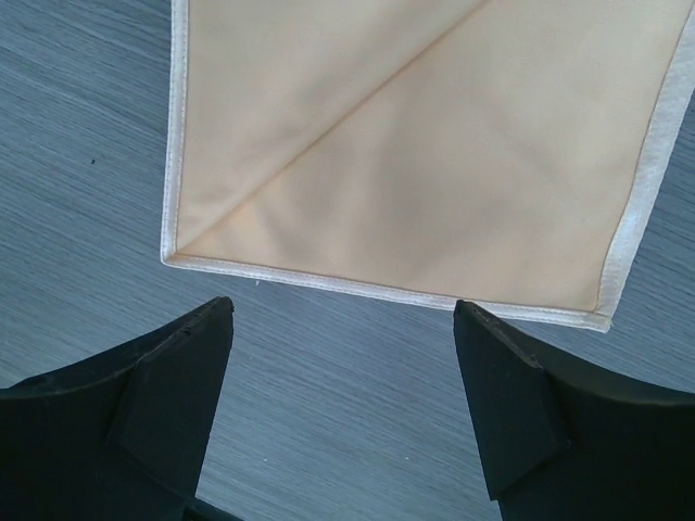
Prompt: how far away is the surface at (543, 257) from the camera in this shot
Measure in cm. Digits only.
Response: 22.1

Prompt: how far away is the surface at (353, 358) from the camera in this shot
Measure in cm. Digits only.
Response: 25.2

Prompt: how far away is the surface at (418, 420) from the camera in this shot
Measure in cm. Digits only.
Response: 25.9

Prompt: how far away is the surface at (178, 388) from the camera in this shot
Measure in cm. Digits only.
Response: 10.4

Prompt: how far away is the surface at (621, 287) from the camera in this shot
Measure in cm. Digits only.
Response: 22.0

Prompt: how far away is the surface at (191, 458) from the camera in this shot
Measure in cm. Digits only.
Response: 11.3

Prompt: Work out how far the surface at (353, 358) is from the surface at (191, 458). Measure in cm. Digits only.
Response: 14.6

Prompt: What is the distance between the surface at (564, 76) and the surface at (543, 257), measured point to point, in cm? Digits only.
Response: 8.8

